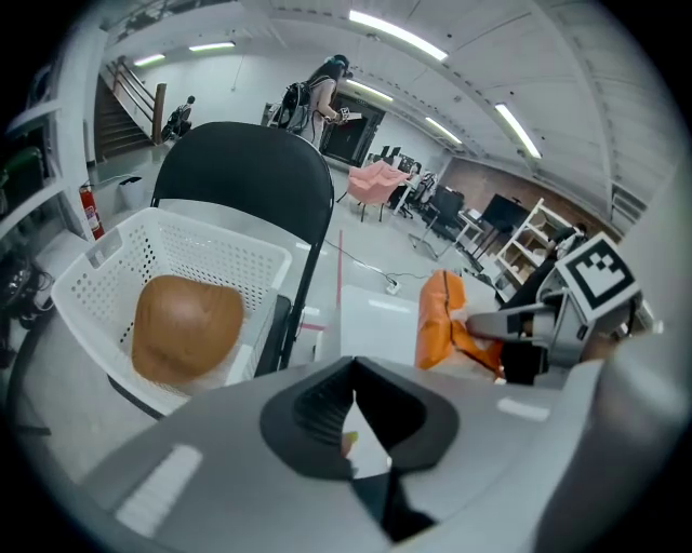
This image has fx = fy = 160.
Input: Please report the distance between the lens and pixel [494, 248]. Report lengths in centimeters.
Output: Somewhere near 299 cm.
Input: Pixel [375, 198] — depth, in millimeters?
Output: Pixel [375, 198] sits about 2114 mm away.
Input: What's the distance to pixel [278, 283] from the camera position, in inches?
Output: Roughly 8 in.
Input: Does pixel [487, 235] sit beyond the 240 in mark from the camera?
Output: no
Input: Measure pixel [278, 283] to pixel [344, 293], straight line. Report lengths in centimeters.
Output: I'd say 31 cm.
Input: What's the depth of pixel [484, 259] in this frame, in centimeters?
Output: 317 cm.
